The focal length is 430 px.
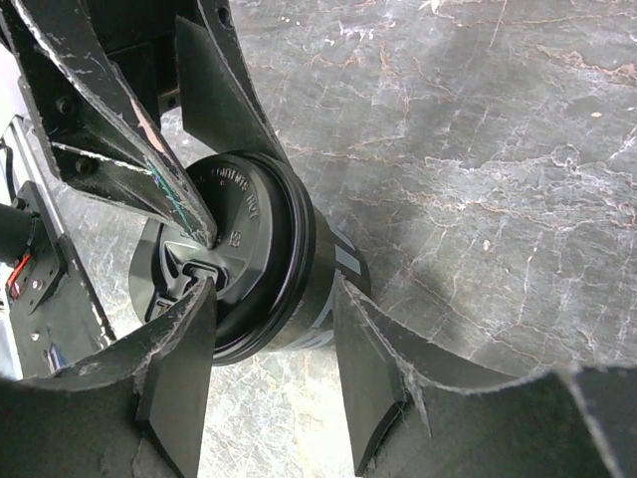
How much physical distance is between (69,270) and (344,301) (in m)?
0.389

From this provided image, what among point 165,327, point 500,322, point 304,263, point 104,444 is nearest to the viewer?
point 104,444

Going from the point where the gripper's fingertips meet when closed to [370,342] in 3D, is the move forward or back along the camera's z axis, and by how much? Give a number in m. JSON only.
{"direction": "back", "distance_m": 0.057}

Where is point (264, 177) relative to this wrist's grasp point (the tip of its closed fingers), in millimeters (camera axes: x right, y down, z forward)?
(-6, -40, 13)

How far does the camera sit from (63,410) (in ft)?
0.140

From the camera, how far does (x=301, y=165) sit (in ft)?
0.951

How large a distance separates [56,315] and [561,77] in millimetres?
442

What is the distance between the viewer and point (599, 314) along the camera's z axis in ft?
0.594

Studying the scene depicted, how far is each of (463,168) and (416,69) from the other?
76mm

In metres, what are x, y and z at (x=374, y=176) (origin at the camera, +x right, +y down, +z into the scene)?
(0.032, -0.037, 0.257)

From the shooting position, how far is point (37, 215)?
0.465 m

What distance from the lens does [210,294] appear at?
0.404ft

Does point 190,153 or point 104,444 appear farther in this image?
point 190,153

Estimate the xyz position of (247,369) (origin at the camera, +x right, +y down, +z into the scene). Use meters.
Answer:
(-0.045, 0.081, 0.263)

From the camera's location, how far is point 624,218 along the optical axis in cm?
18.7

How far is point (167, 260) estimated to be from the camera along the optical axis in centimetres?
18.3

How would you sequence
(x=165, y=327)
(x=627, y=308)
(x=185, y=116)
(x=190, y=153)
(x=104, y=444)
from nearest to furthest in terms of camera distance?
1. (x=104, y=444)
2. (x=165, y=327)
3. (x=627, y=308)
4. (x=185, y=116)
5. (x=190, y=153)

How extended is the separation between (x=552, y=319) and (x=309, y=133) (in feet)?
0.599

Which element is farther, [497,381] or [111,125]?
[111,125]

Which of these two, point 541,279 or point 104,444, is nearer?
point 104,444

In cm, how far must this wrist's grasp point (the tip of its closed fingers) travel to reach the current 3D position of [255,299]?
0.9

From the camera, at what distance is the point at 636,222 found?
7.25 inches

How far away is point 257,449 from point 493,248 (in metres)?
0.168

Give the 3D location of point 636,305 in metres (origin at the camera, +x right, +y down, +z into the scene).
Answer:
(0.122, 0.026, 0.176)

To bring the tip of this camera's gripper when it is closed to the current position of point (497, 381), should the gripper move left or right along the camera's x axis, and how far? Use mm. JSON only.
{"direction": "right", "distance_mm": 42}

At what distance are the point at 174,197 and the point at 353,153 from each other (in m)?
0.135

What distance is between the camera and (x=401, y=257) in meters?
0.232
